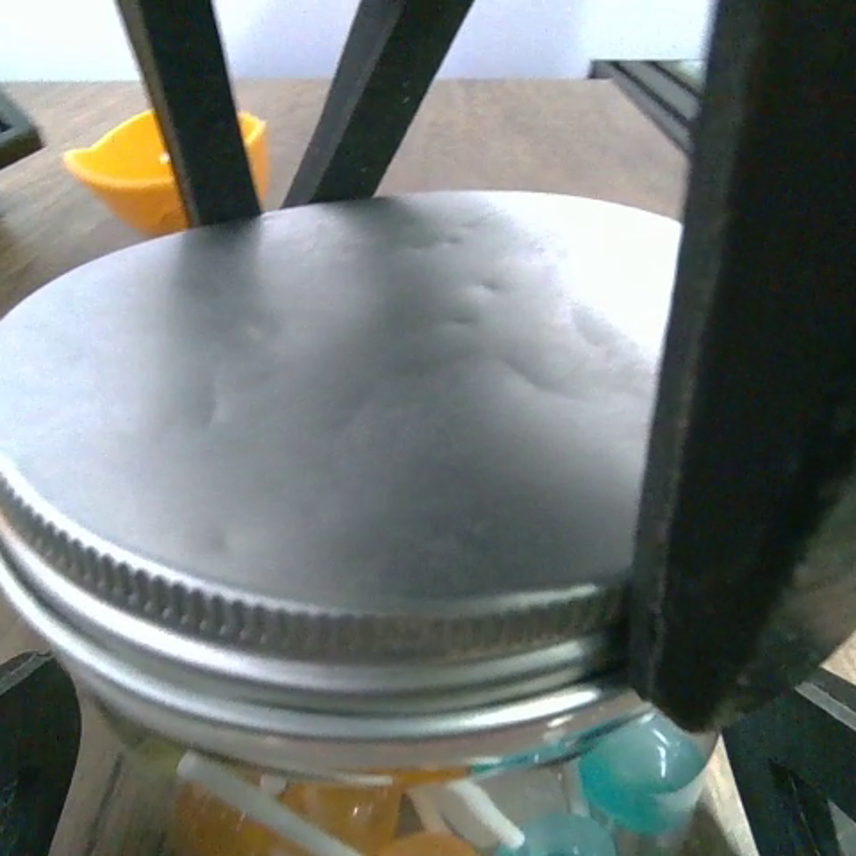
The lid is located 2.1 inches from the end effector's fingertips.
